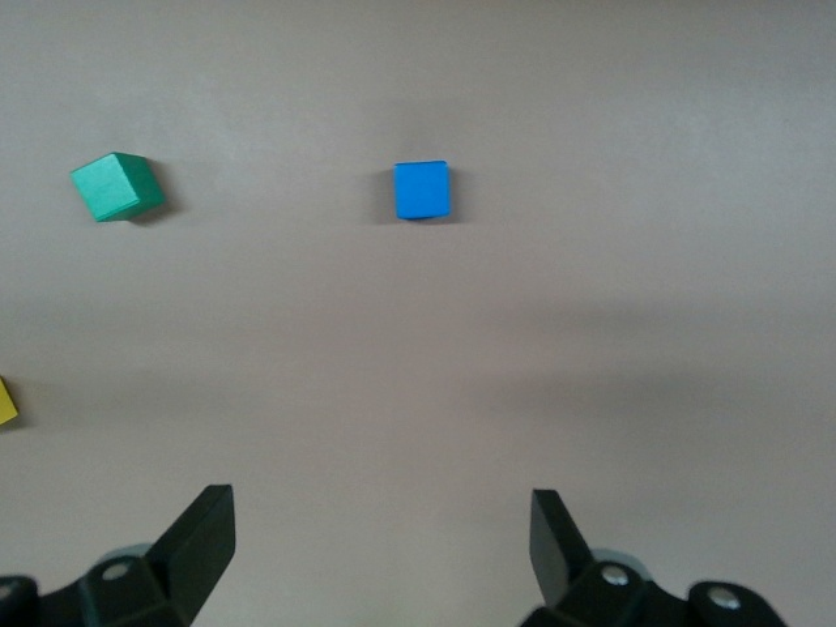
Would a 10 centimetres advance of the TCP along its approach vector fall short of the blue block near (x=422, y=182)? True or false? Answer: True
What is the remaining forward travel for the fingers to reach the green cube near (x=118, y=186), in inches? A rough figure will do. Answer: 12 inches along the approach axis.
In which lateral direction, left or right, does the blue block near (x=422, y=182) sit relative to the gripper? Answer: For the blue block near (x=422, y=182), it's right.
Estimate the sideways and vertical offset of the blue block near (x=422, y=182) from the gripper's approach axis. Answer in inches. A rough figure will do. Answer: The sideways and vertical offset from the gripper's axis to the blue block near (x=422, y=182) is 1 inch right and 6 inches up.
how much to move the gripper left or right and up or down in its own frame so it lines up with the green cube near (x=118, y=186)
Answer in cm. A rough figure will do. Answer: Aligning the claw with the green cube near (x=118, y=186) in the gripper frame takes 26 centimetres left and 14 centimetres up.
